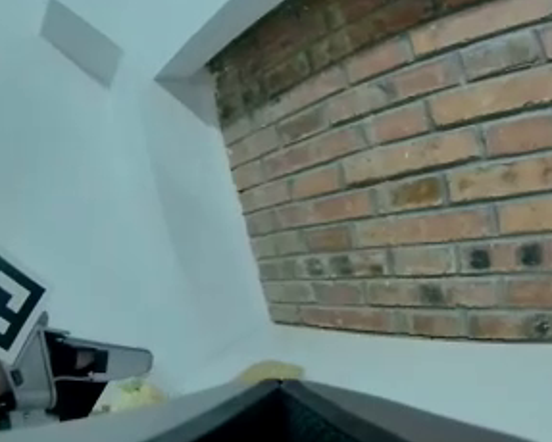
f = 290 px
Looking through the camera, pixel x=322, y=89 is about 521 millimetres away.
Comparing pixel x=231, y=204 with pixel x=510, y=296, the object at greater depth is pixel x=231, y=204.
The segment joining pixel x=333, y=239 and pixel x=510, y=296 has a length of 330 millimetres.
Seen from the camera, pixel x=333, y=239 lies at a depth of 565 millimetres.
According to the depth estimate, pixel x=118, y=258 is 632 millimetres from the camera.
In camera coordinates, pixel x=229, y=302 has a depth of 674 millimetres.
